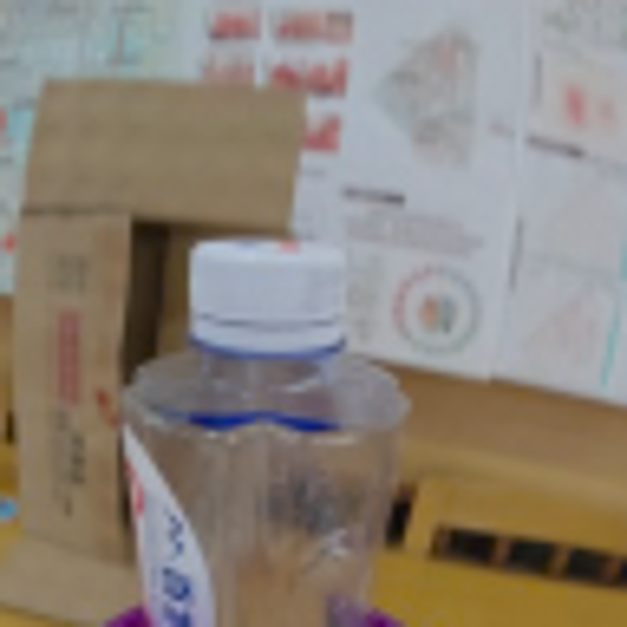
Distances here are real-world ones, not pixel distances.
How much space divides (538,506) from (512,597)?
10.4cm

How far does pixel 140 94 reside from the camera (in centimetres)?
40.0

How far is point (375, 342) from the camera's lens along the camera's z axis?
1.875 feet

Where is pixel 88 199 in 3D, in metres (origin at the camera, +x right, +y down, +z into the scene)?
(-0.169, -0.091, 0.409)

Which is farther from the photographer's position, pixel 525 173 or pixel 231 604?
pixel 525 173

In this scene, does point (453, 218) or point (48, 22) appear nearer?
point (453, 218)

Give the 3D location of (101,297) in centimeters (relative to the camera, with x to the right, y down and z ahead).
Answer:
(-15.7, -1.5, 40.5)

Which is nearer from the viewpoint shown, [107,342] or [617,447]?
[107,342]

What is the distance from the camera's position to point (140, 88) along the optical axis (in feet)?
1.311

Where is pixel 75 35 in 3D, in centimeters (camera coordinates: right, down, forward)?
(-28.7, -36.2, 61.7)

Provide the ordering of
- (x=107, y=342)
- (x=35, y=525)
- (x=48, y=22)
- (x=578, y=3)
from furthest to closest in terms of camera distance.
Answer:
(x=48, y=22) > (x=578, y=3) > (x=35, y=525) > (x=107, y=342)

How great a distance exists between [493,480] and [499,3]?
507mm

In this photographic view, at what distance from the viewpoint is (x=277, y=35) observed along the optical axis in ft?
1.855

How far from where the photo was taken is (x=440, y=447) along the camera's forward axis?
1.934 feet

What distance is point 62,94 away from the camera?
396mm

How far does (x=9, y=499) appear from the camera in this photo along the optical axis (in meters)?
0.516

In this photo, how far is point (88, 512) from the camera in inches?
17.18

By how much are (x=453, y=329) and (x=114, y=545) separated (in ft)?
1.234

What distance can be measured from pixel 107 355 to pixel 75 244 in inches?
3.50

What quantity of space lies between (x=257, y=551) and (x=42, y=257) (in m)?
0.387

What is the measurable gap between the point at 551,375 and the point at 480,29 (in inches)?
14.15

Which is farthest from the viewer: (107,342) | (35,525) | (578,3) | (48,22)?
(48,22)

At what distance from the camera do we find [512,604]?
0.479 meters
